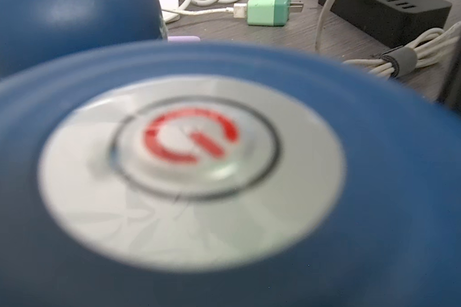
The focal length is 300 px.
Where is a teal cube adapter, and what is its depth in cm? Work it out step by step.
Pixel: (267, 10)
Edges: (233, 8), (302, 8)
Span in pixels = 302 - 233 = 69 px
True span ≈ 8.4 cm
Depth = focal length * true span / span in pixels = 300 * 8.4 / 69 = 36.5 cm
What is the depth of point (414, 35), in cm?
27.6
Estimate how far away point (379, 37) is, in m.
0.301
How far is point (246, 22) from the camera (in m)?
0.370
